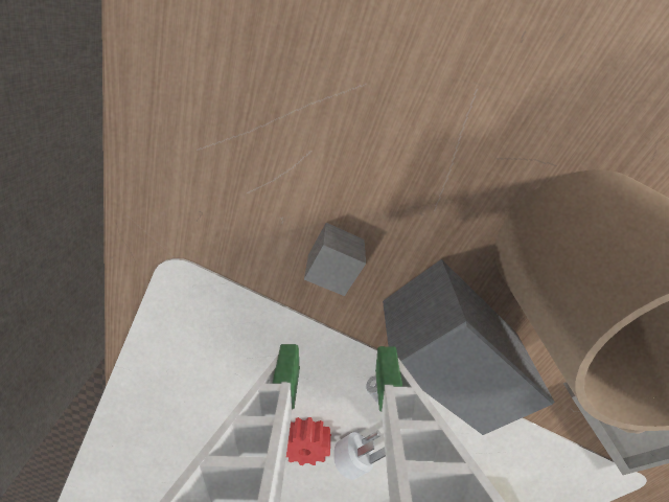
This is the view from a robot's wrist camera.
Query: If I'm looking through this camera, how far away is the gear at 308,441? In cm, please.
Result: It's about 26.7 centimetres away.
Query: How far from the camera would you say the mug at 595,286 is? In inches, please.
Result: Around 4.9 inches.
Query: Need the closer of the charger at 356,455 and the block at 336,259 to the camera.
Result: It's the block.
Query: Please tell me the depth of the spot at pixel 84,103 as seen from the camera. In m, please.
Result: Approximately 0.700 metres.
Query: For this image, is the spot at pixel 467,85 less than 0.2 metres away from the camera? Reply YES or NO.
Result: YES.
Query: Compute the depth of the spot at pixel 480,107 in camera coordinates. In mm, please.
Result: The camera is 156 millimetres from the spot at pixel 480,107.
